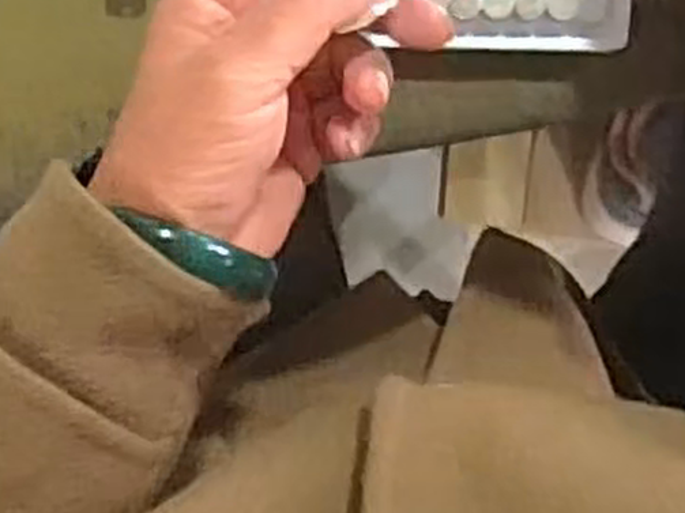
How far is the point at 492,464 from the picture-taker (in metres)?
0.27

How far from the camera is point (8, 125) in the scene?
404 millimetres

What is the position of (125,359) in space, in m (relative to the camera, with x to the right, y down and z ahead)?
(-0.063, 0.030, 0.303)

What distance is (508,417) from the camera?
0.932 ft

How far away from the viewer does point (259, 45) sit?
0.28 m

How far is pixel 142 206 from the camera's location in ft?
0.96

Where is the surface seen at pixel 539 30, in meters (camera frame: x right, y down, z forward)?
(0.070, -0.083, 0.394)

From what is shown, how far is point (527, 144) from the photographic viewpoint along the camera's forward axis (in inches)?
35.99

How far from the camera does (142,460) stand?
0.31 m

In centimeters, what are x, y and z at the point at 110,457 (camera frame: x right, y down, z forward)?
(-6.8, 5.8, 30.5)

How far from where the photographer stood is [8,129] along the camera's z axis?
0.40 meters

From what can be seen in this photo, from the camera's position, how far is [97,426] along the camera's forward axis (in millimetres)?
300
